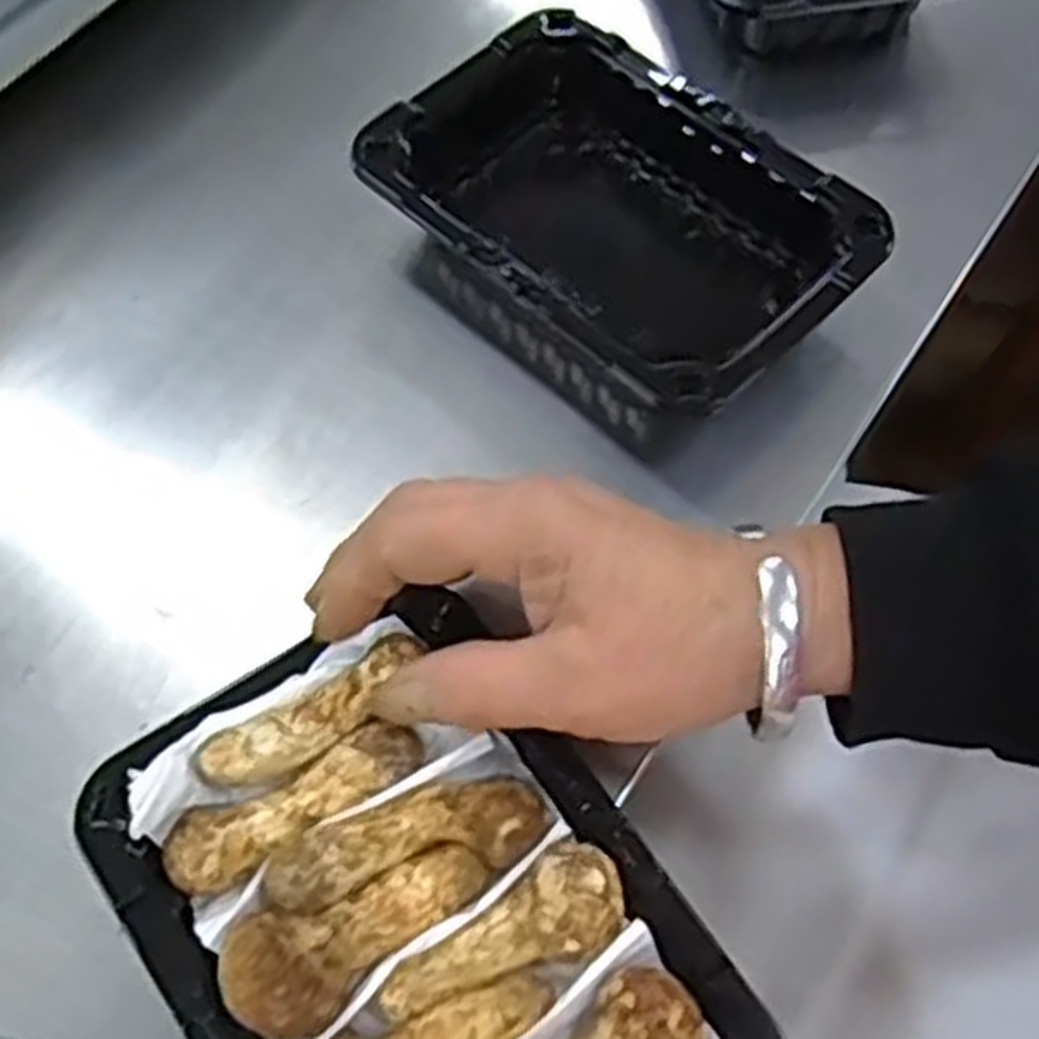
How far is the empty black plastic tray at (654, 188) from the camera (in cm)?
46.2
